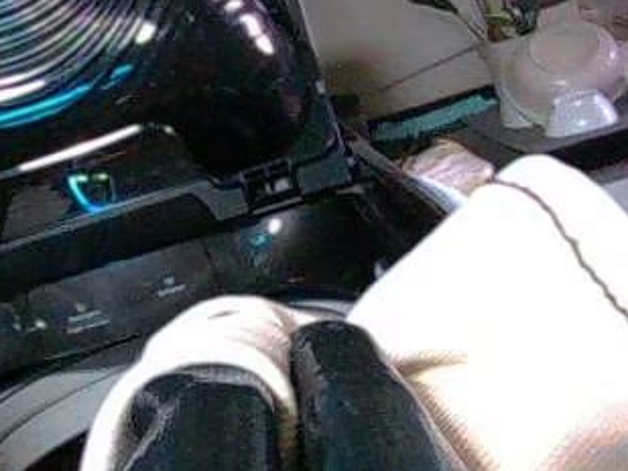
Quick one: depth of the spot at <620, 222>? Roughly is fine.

approximately 12 cm

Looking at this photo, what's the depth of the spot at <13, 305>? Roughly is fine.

approximately 75 cm

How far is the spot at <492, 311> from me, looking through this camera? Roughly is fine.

approximately 11 cm

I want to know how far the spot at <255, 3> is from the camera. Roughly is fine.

approximately 70 cm

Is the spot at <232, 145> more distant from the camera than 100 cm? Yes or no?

no

